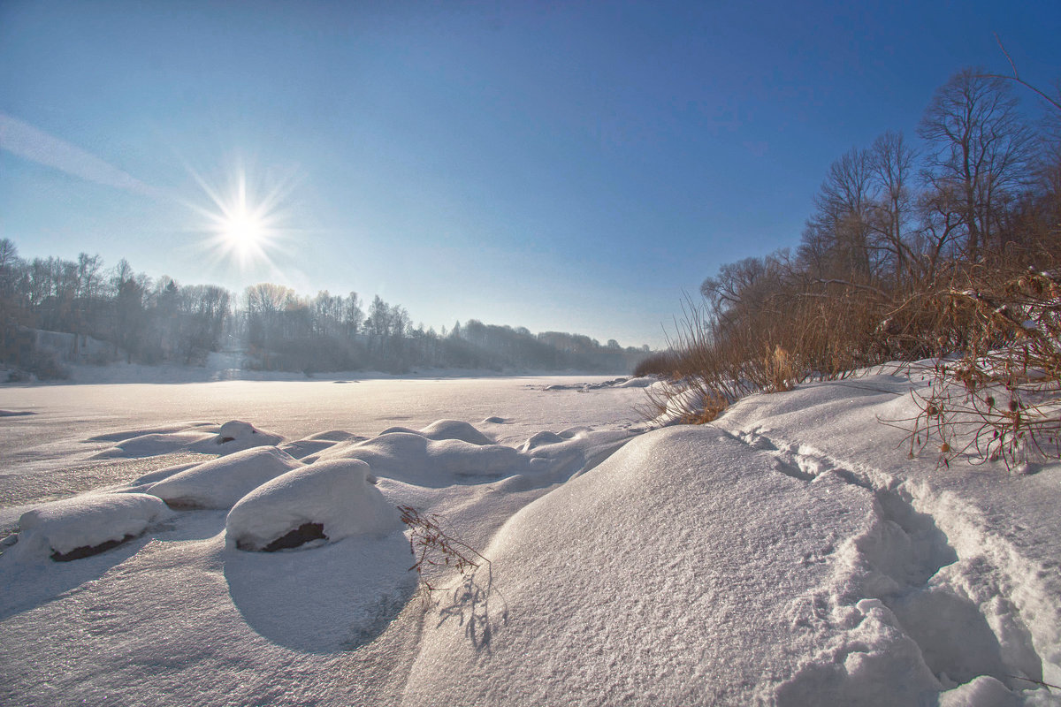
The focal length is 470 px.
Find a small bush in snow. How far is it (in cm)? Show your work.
Pixel: (436, 546)
Endpoints: (398, 510), (473, 573)
Size in the image = √((473 - 398)² + (573 - 510)²) = 98 px
Real size ≈ 48.0 cm
Depth = focal length · real size / size in the image = 470 · 48.0 / 98 = 230.2 cm
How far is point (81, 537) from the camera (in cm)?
217.8
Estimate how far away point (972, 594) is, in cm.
131.9
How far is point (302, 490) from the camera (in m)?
2.397
